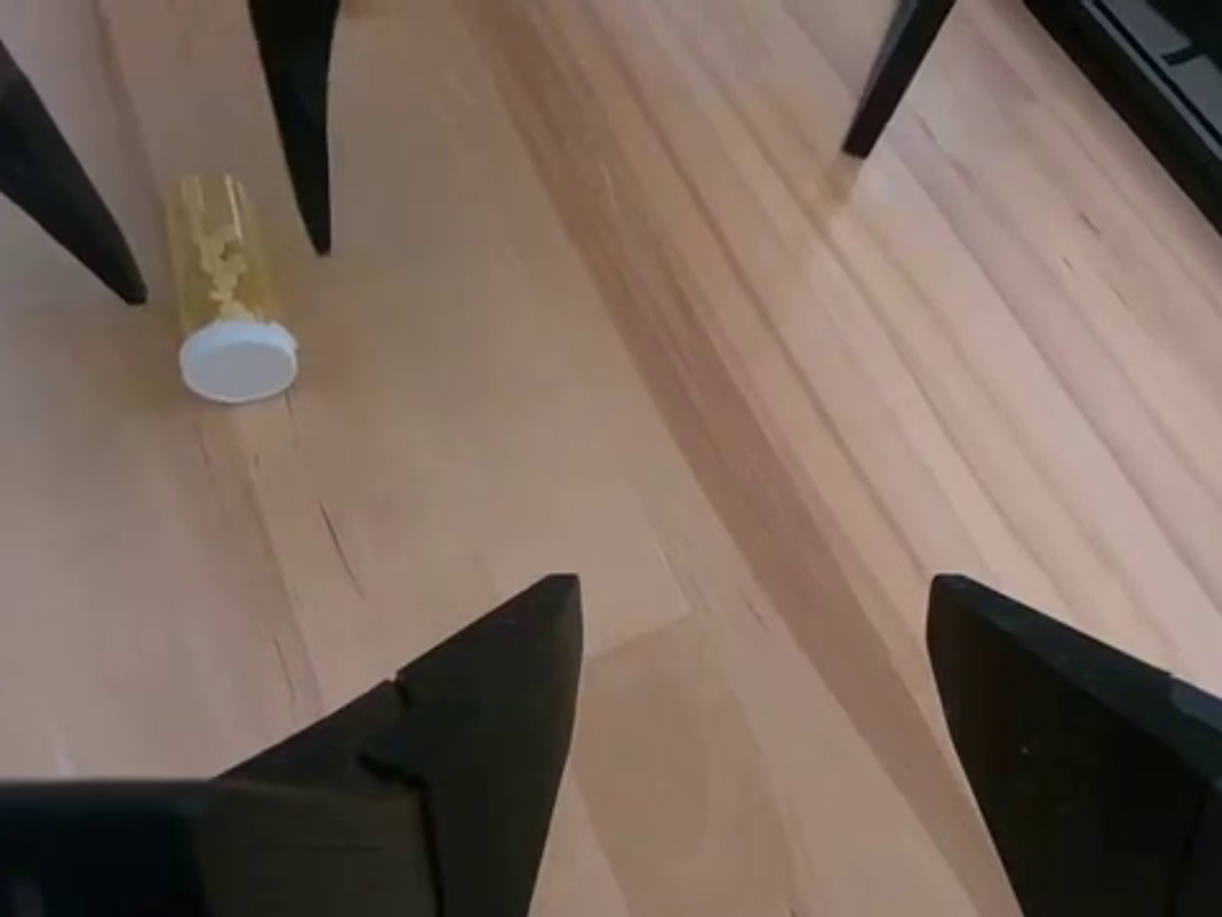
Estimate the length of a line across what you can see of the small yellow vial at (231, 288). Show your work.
Physical size: about 2.4 cm
Endpoints: (179, 293), (271, 285)
Size in pixels = sqrt((271 - 179)^2 + (293 - 285)^2) = 92 px
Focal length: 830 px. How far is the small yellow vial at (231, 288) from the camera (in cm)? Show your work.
Distance from the camera = focal length * physical size / size in pixels = 830 * 2.4 / 92 = 21.7 cm
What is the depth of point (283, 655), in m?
0.196
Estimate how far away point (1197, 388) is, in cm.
31.4
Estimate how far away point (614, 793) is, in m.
0.200
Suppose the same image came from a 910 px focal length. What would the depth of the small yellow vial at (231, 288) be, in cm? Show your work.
Distance from the camera = focal length * physical size / size in pixels = 910 * 2.4 / 92 = 23.7 cm
